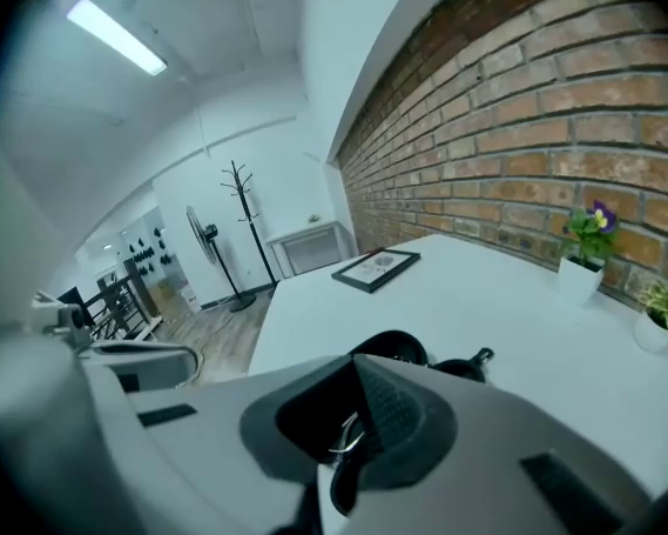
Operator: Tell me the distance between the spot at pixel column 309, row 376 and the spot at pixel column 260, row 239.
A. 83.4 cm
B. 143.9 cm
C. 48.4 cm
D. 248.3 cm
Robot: D
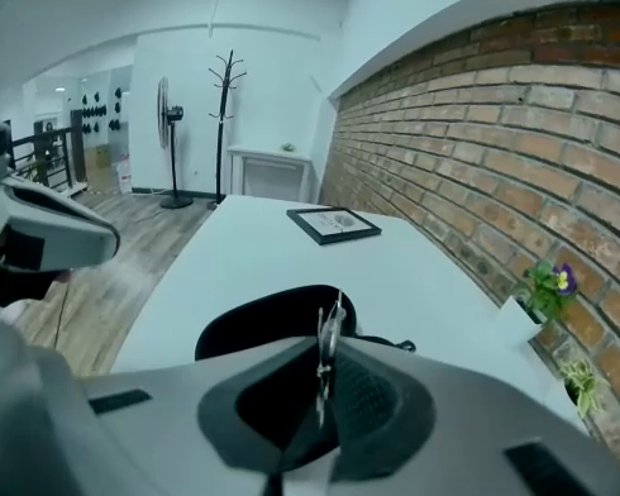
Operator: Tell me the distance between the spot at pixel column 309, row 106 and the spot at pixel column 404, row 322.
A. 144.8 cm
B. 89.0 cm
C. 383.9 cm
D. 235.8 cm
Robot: D
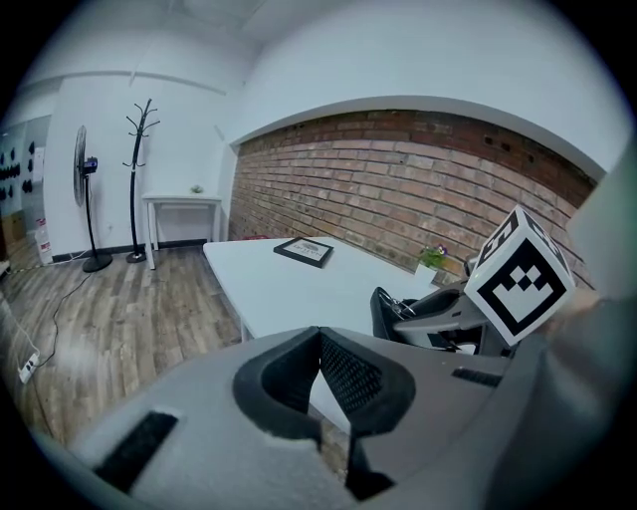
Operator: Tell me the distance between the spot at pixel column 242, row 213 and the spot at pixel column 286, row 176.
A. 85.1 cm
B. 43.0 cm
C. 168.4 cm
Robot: A
